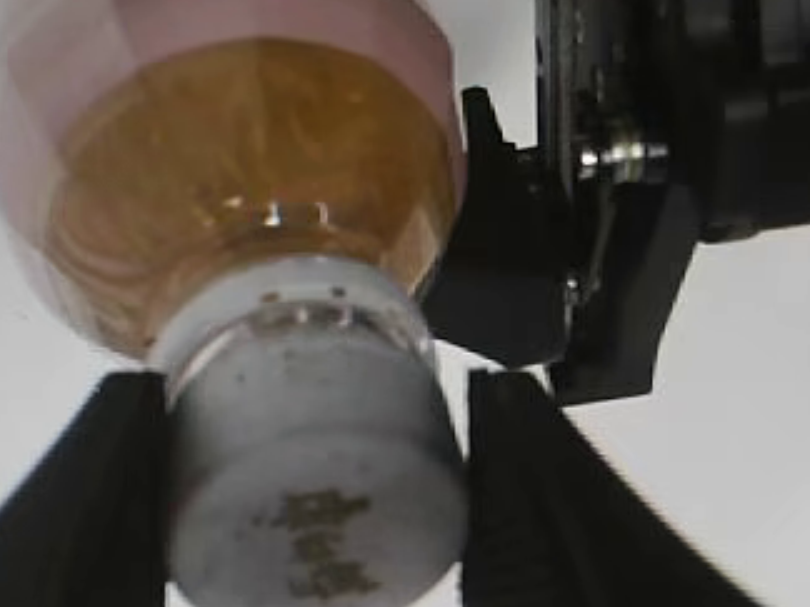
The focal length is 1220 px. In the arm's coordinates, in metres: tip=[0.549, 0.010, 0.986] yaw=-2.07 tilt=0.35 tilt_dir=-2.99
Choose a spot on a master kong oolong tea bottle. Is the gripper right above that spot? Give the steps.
Master kong oolong tea bottle: pixel (216, 176)
Where the gripper would land: (321, 473)
Error right in the image ≈ -0.005 m
Error up in the image ≈ 0.017 m
Image right, in the arm's axes = (cos(yaw), sin(yaw)) = (cos(-2.07), sin(-2.07)) = (-0.479, -0.878)
Image up, in the arm's axes = (-sin(yaw), cos(yaw)) = (0.878, -0.479)
Move = error right * image right + error up * image up = -0.005 * (-0.479, -0.878) + 0.017 * (0.878, -0.479) = (0.017, -0.004) m
Goal = tip + move = (0.549, 0.010) + (0.017, -0.004) = (0.566, 0.006) m
Length of the move = sqrt(0.017^2 + (-0.004)^2) = 0.017 m
Lined up (within 0.02 m)? 0.017 < 0.02, so yes
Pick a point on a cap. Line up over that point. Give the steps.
Cap: pixel (316, 500)
Where the gripper would land: (321, 473)
Error right in the image ≈ -0.003 m
Error up in the image ≈ 0.011 m (as if seen from straight overhead; perspective puts the point's pixel below the landing spot)
Image right, in the arm's axes = (cos(yaw), sin(yaw)) = (cos(-2.07), sin(-2.07)) = (-0.479, -0.878)
Image up, in the arm's axes = (-sin(yaw), cos(yaw)) = (0.878, -0.479)
Move = error right * image right + error up * image up = -0.003 * (-0.479, -0.878) + 0.011 * (0.878, -0.479) = (0.011, -0.003) m
Goal = tip + move = (0.549, 0.010) + (0.011, -0.003) = (0.560, 0.007) m
Length of the move = sqrt(0.011^2 + (-0.003)^2) = 0.011 m
Already lined up (within 0.02 m)? 0.011 < 0.02, so yes
